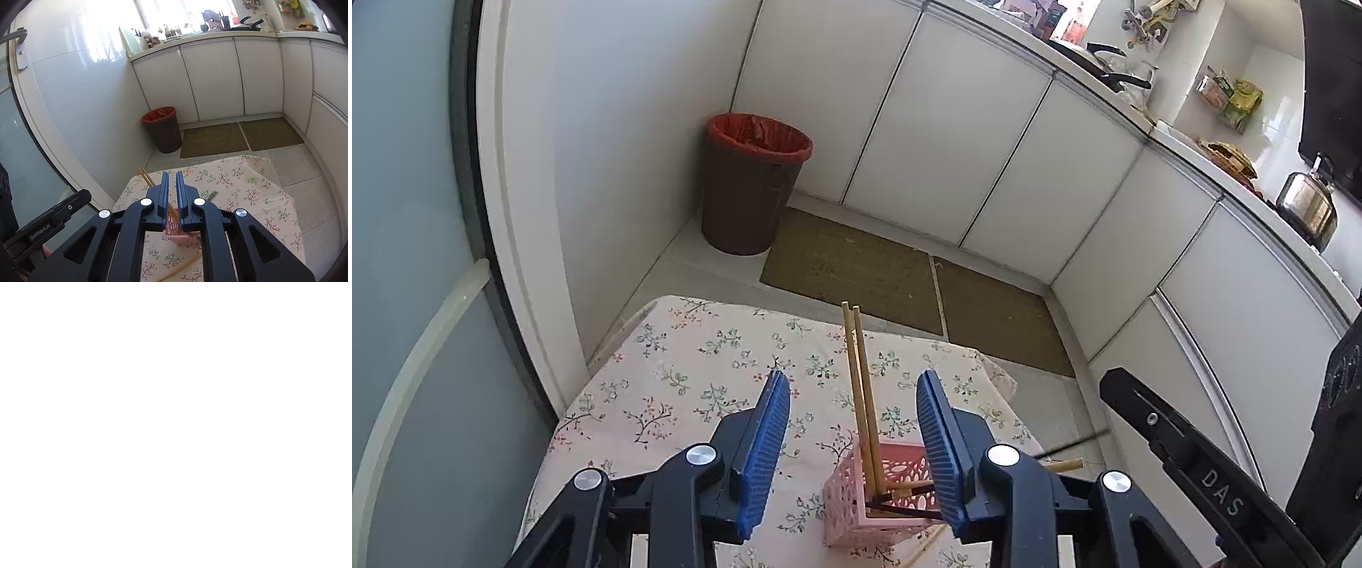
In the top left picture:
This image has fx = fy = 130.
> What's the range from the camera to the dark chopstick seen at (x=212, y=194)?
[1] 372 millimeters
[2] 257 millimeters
1
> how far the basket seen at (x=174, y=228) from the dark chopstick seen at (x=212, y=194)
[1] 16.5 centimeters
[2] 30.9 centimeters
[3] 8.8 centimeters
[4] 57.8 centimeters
1
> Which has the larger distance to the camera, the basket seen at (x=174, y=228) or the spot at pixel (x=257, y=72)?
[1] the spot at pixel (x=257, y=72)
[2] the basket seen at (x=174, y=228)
1
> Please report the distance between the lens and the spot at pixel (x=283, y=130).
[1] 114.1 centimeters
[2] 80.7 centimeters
2
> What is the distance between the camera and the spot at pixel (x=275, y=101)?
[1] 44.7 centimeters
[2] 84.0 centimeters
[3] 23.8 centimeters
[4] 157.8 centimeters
2
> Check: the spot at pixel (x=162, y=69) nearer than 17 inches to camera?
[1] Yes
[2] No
2
